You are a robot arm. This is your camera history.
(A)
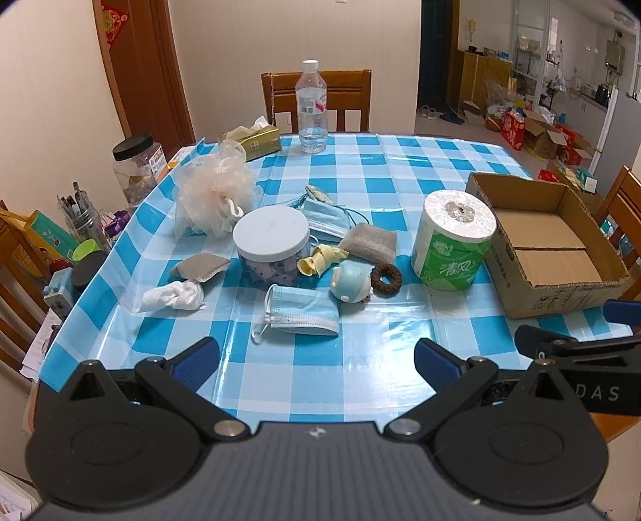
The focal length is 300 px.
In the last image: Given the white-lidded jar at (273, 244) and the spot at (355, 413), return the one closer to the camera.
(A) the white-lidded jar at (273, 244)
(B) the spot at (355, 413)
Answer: (B) the spot at (355, 413)
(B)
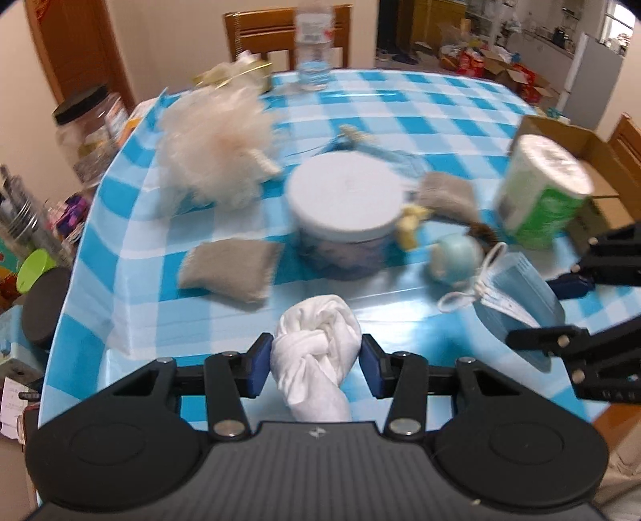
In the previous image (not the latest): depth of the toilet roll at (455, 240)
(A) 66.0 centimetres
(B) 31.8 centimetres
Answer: (B) 31.8 centimetres
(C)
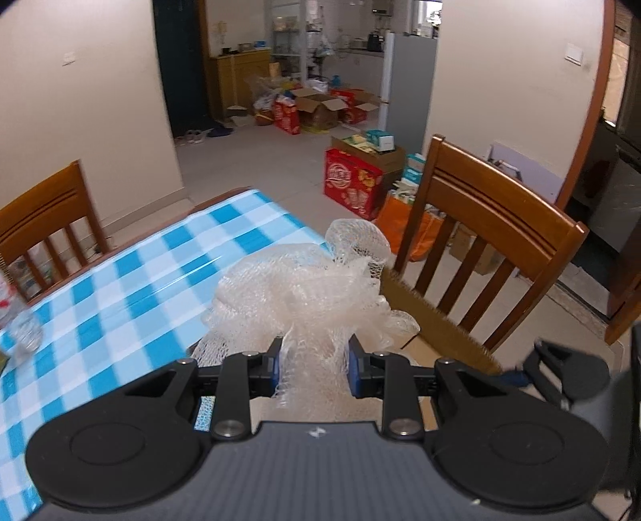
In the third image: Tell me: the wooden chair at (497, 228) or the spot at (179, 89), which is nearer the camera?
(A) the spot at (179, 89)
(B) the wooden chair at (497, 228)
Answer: (B) the wooden chair at (497, 228)
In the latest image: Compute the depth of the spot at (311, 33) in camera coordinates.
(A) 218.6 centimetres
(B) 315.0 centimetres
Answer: (B) 315.0 centimetres
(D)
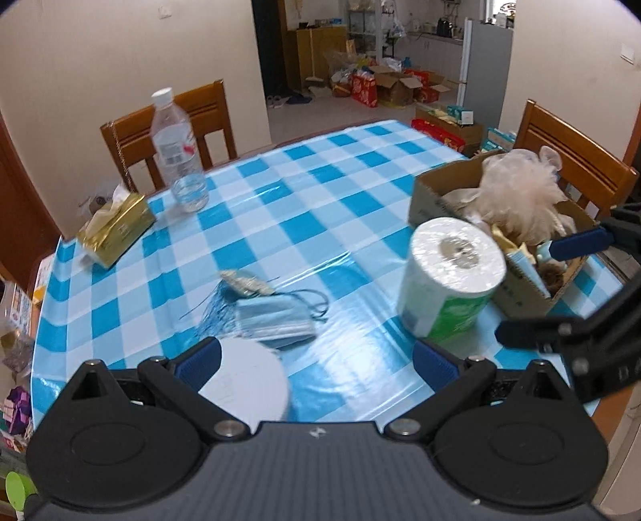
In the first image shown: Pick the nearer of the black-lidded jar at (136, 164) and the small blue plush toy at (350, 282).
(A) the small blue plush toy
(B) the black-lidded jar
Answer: (A) the small blue plush toy
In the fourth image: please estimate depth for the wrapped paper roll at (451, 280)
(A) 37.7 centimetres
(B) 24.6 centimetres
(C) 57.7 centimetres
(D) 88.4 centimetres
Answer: (B) 24.6 centimetres
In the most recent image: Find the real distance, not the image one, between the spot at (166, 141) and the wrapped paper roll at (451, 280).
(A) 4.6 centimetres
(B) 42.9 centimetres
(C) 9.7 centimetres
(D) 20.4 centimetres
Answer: (B) 42.9 centimetres
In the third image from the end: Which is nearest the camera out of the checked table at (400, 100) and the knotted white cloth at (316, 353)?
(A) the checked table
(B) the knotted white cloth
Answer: (B) the knotted white cloth
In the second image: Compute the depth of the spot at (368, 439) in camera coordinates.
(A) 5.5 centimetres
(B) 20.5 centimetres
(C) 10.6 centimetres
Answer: (A) 5.5 centimetres
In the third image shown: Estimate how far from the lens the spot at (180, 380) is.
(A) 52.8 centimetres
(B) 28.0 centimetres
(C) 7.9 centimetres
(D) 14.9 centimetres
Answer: (C) 7.9 centimetres
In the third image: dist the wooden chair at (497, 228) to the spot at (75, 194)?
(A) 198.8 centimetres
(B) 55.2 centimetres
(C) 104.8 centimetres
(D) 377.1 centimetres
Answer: (C) 104.8 centimetres
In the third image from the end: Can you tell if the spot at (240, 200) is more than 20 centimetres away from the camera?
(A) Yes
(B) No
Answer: (A) Yes
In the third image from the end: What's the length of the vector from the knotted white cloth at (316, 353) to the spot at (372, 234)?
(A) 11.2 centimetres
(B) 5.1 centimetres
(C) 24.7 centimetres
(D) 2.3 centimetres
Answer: (A) 11.2 centimetres
